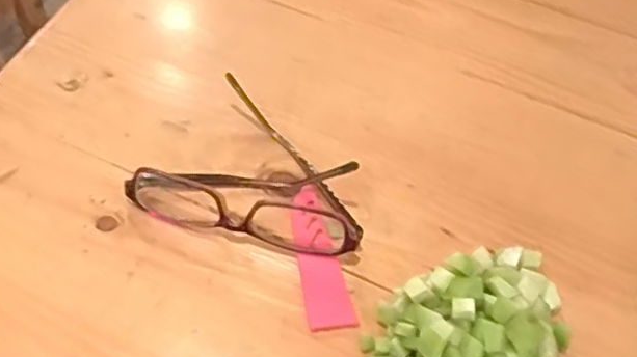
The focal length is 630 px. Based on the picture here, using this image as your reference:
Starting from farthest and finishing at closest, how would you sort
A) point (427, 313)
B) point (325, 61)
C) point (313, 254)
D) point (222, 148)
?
point (325, 61) → point (222, 148) → point (313, 254) → point (427, 313)

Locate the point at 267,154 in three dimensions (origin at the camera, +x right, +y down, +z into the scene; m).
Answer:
(-0.032, -0.015, 0.394)

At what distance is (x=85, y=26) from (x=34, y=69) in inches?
1.94

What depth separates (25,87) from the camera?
0.405m

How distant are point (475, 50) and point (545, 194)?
0.116m

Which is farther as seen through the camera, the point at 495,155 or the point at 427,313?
the point at 495,155

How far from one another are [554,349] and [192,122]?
247mm

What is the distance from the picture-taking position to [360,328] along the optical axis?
0.340 m

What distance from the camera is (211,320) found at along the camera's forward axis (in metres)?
0.334

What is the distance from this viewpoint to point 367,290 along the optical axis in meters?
0.353

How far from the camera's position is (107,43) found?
0.434 m

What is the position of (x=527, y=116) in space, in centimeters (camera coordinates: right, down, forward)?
(13.4, -3.9, 42.9)

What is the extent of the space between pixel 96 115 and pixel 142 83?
40 mm

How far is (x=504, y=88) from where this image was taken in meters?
0.440

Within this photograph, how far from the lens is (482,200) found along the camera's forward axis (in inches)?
15.49

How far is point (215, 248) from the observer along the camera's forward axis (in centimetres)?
35.7

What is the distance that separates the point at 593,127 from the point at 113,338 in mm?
325

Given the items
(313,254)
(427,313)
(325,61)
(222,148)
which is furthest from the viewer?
(325,61)

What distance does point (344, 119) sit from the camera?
1.386ft

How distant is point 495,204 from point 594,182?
0.067 meters

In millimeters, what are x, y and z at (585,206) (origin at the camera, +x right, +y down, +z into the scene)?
(160, 17, 399)

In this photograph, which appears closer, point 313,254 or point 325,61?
point 313,254
